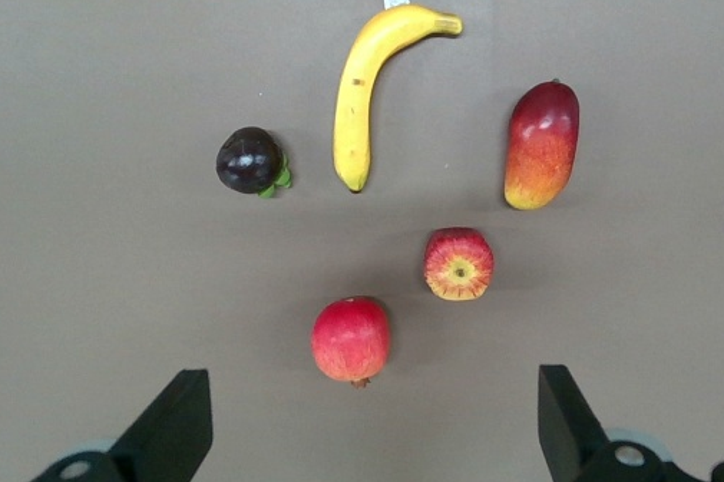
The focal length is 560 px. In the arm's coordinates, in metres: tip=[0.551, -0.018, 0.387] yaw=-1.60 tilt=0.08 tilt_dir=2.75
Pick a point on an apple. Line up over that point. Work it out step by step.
Apple: pixel (456, 263)
Going straight down, the gripper lands at: (414, 168)
Offset right in the picture: about 0.038 m
Offset up in the picture: about -0.076 m
Picture right, in the arm's axes = (cos(yaw), sin(yaw)) = (cos(-1.60), sin(-1.60)) = (-0.029, -1.000)
Picture up, in the arm's axes = (-sin(yaw), cos(yaw)) = (1.000, -0.029)
Move = offset right * picture right + offset up * picture up = 0.038 * (-0.029, -1.000) + (-0.076) * (1.000, -0.029) = (-0.077, -0.036) m
Goal = tip + move = (0.551, -0.018) + (-0.077, -0.036) = (0.474, -0.054) m
Length of the move = sqrt((-0.077)^2 + (-0.036)^2) = 0.085 m
Lined up before the move (within 0.02 m)? 0.085 >= 0.02, so no
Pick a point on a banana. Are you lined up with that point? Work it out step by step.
Banana: pixel (366, 85)
Going straight down, the gripper lands at: (414, 168)
Offset right in the picture: about -0.041 m
Offset up in the picture: about 0.083 m
Picture right, in the arm's axes = (cos(yaw), sin(yaw)) = (cos(-1.60), sin(-1.60)) = (-0.029, -1.000)
Picture up, in the arm's axes = (-sin(yaw), cos(yaw)) = (1.000, -0.029)
Move = offset right * picture right + offset up * picture up = -0.041 * (-0.029, -1.000) + 0.083 * (1.000, -0.029) = (0.084, 0.039) m
Goal = tip + move = (0.551, -0.018) + (0.084, 0.039) = (0.635, 0.021) m
Length of the move = sqrt(0.084^2 + 0.039^2) = 0.093 m
Lined up (within 0.02 m)? 0.093 >= 0.02, so no
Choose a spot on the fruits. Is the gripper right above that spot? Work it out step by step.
Fruits: pixel (351, 340)
Going straight down, the gripper lands at: (414, 168)
Offset right in the picture: about -0.058 m
Offset up in the picture: about -0.149 m
Picture right, in the arm's axes = (cos(yaw), sin(yaw)) = (cos(-1.60), sin(-1.60)) = (-0.029, -1.000)
Picture up, in the arm's axes = (-sin(yaw), cos(yaw)) = (1.000, -0.029)
Move = offset right * picture right + offset up * picture up = -0.058 * (-0.029, -1.000) + (-0.149) * (1.000, -0.029) = (-0.147, 0.062) m
Goal = tip + move = (0.551, -0.018) + (-0.147, 0.062) = (0.404, 0.044) m
Length of the move = sqrt((-0.147)^2 + 0.062^2) = 0.160 m
Lined up (within 0.02 m)? 0.160 >= 0.02, so no
